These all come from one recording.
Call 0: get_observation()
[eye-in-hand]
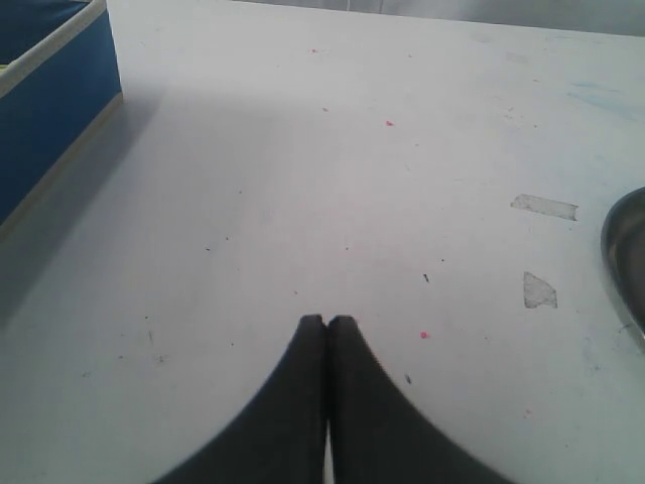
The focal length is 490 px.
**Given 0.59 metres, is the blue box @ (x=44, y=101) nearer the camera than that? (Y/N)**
Y

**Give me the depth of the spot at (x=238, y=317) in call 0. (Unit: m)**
approx. 0.280 metres

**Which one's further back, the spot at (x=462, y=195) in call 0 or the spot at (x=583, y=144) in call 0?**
the spot at (x=583, y=144) in call 0

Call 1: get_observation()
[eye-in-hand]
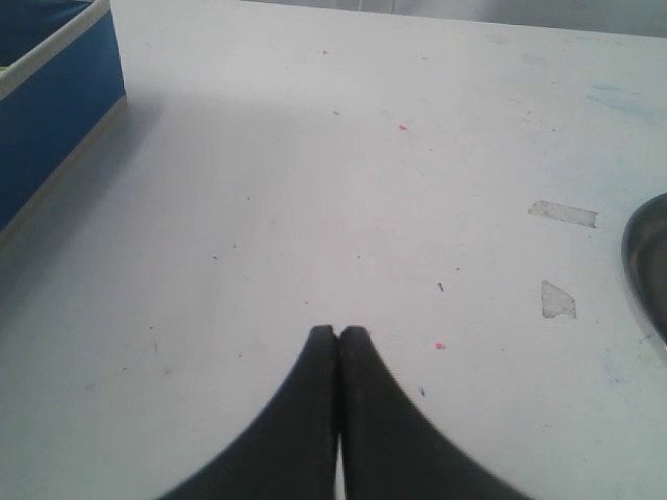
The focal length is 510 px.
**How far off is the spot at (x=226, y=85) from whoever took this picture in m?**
approx. 0.483 metres

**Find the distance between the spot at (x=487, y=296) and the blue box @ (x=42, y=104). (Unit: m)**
approx. 0.304 metres

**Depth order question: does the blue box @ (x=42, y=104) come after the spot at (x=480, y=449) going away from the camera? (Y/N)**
Y

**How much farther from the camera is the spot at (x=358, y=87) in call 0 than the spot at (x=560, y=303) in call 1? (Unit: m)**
0.187 metres

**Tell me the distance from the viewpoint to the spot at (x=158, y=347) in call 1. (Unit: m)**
approx. 0.266 metres

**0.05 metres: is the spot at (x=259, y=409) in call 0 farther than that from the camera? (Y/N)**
Y

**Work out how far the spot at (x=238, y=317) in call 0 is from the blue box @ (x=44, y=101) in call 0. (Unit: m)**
approx. 0.199 metres

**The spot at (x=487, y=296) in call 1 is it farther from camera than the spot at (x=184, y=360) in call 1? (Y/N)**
Y

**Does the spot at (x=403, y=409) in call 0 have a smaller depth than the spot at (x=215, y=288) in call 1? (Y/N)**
Y

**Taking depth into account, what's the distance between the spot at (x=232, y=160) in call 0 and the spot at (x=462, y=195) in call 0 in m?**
approx. 0.182 metres

